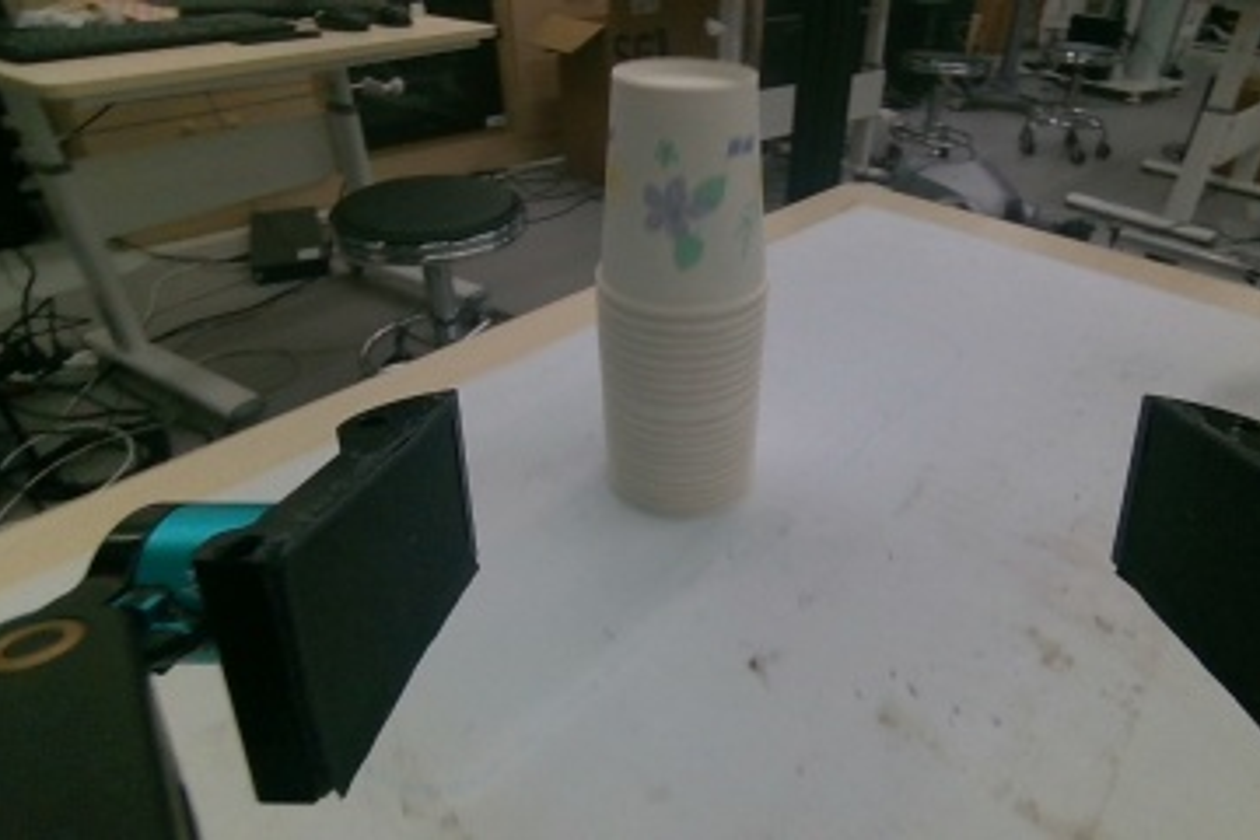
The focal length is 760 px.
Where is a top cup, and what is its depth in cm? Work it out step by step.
Location: (680, 222)
Edges: (607, 183), (761, 183)
Apparent size = 761 − 607 = 154 px
Actual size ≈ 5.7 cm
Depth = focal length × actual size / apparent size = 760 × 5.7 / 154 = 28.1 cm
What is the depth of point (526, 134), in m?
2.794
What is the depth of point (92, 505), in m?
0.346
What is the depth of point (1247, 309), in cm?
60.9
